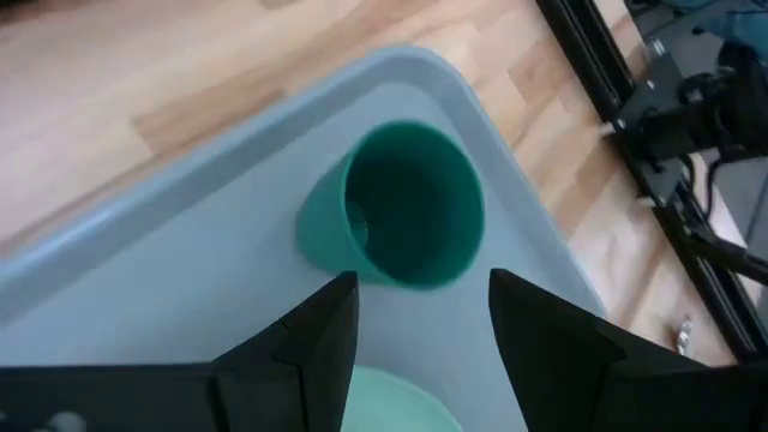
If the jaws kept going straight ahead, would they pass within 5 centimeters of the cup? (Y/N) Y
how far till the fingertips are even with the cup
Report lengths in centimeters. 14.3 centimeters
